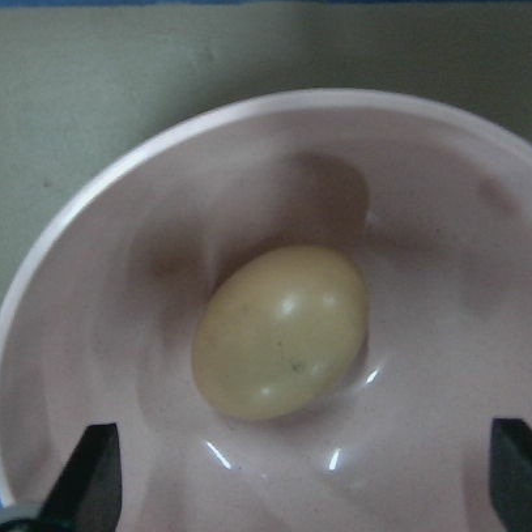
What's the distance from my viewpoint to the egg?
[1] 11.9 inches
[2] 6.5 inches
[2]

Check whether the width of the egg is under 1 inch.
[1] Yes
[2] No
[2]

